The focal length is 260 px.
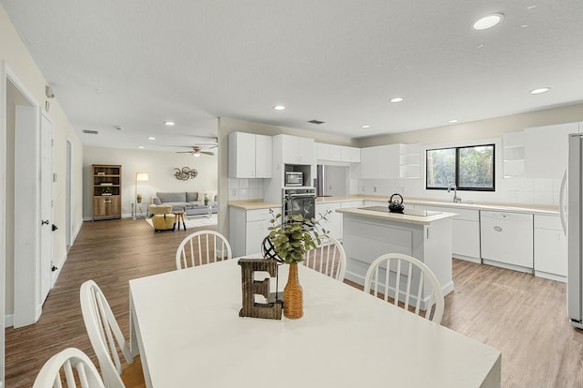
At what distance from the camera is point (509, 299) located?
2.94 meters

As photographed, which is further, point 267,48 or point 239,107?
point 239,107

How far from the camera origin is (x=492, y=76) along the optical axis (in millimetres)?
2659

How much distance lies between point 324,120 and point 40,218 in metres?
3.94

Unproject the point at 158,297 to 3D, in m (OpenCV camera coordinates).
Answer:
(-0.69, 0.53, 1.36)

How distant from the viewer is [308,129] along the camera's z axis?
18.0 feet

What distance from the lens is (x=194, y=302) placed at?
1.32 m

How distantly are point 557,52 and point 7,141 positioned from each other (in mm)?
4710

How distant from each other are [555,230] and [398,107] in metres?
2.58

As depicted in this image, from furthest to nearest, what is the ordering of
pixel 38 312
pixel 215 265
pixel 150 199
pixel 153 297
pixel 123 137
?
pixel 150 199, pixel 123 137, pixel 38 312, pixel 215 265, pixel 153 297

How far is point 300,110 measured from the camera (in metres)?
3.95

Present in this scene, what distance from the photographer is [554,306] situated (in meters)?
2.76

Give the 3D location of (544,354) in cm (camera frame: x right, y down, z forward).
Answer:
(192, 122, 202)

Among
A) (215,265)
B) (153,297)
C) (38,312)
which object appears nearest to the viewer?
(153,297)

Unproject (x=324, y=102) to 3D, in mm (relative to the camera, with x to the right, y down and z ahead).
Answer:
(444, -1240, 3576)

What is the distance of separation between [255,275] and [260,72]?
1921mm

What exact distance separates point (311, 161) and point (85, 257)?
13.9 feet

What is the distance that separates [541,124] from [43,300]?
22.4ft

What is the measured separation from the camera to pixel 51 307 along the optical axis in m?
2.75

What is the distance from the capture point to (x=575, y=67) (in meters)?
2.47

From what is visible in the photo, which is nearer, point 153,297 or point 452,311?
point 153,297

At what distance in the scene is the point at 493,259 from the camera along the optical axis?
13.1ft

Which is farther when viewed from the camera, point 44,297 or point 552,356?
point 44,297
